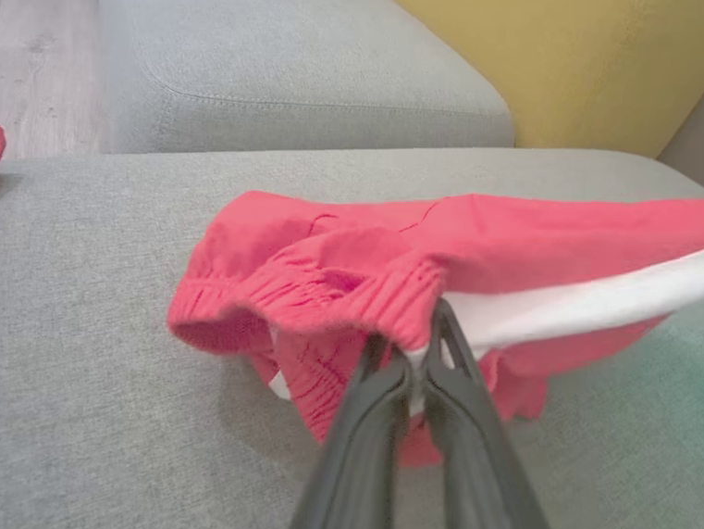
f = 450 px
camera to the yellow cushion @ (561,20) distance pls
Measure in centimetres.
67.1
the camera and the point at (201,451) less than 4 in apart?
No
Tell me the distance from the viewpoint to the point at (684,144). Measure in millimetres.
784
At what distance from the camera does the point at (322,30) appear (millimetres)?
660
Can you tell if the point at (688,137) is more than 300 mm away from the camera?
Yes
